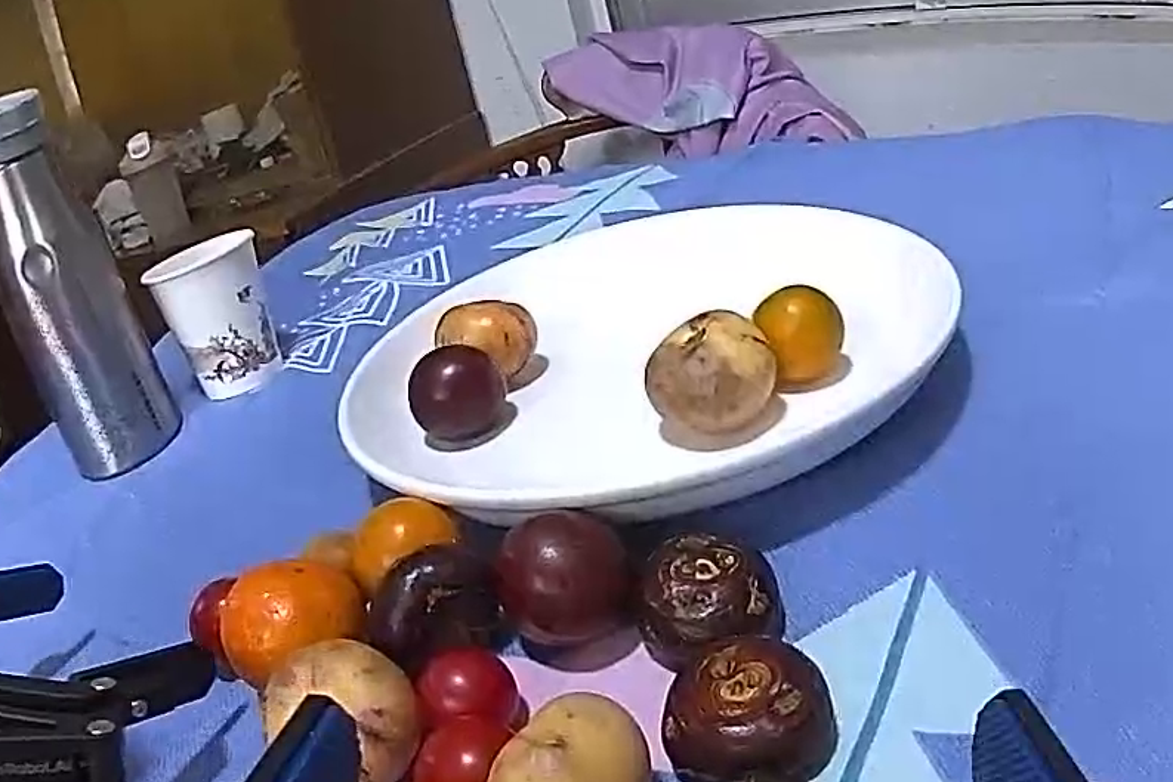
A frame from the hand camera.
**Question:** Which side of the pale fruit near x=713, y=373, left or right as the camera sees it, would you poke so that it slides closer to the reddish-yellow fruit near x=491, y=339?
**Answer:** Right

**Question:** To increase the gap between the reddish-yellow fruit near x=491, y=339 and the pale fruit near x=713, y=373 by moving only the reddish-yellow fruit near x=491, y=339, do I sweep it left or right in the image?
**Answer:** Left

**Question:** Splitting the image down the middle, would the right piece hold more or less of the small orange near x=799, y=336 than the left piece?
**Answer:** More

